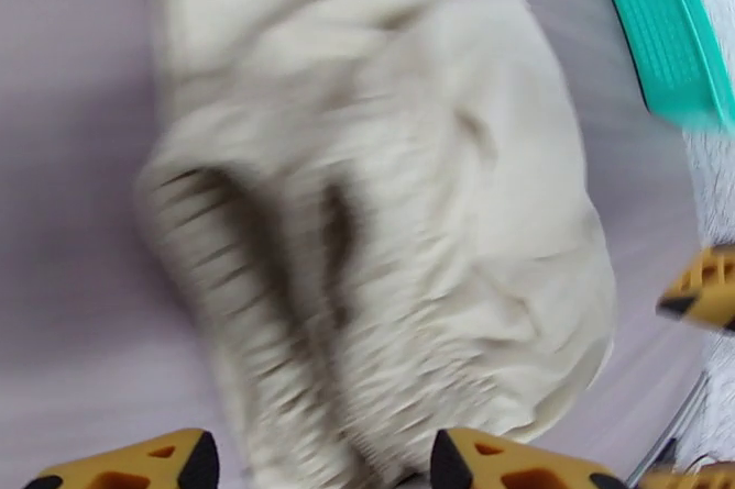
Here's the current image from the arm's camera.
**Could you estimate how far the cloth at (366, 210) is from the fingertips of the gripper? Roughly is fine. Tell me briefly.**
Around 72 mm, I'd say.

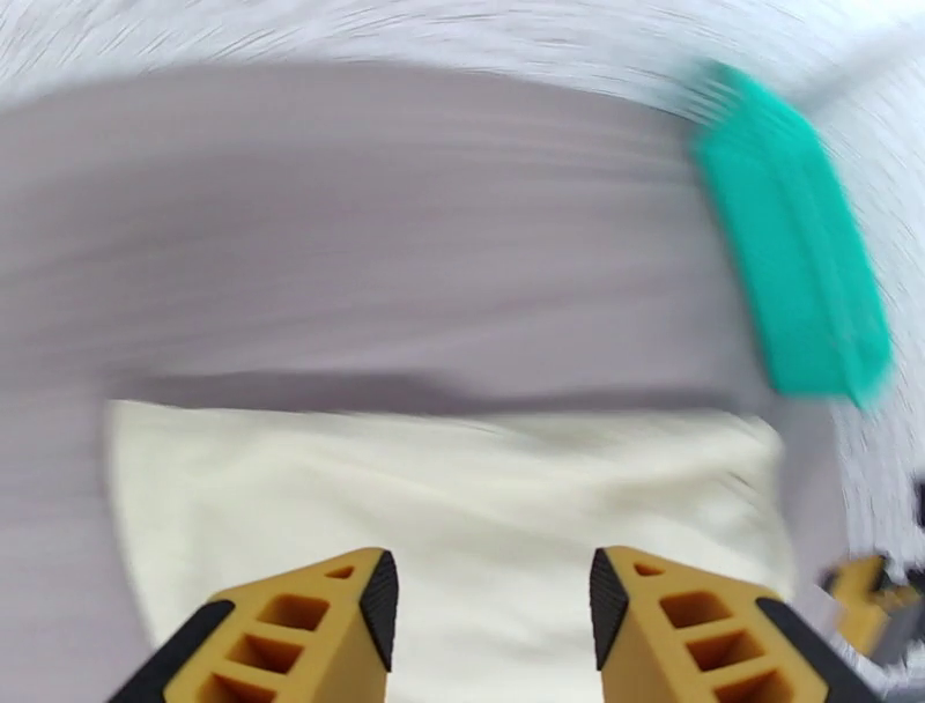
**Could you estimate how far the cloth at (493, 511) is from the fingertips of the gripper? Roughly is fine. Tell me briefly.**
Around 161 mm, I'd say.

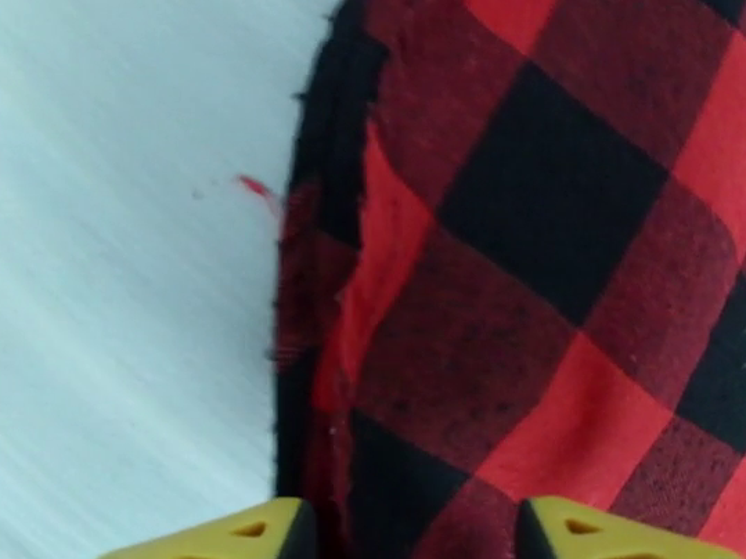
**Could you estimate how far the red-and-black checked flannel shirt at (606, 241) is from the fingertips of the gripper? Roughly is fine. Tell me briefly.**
Around 80 mm, I'd say.

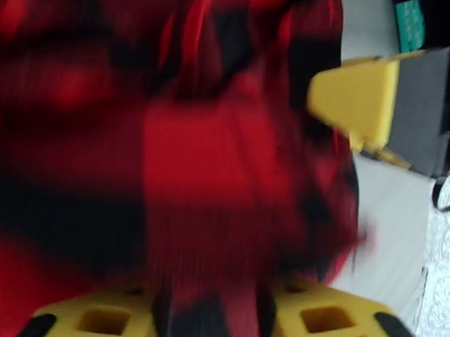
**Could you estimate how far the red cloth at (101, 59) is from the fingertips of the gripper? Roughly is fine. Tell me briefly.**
Around 100 mm, I'd say.

